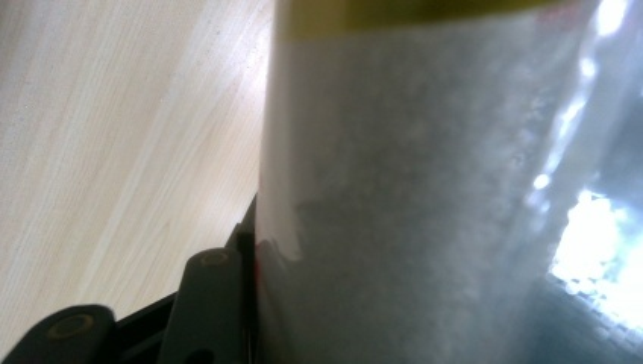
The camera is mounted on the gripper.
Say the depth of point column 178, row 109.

23.8 centimeters from the camera.

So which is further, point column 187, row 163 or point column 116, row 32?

Point column 187, row 163 sits farther back.

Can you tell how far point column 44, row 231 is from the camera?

The camera is 19.9 centimeters from point column 44, row 231.

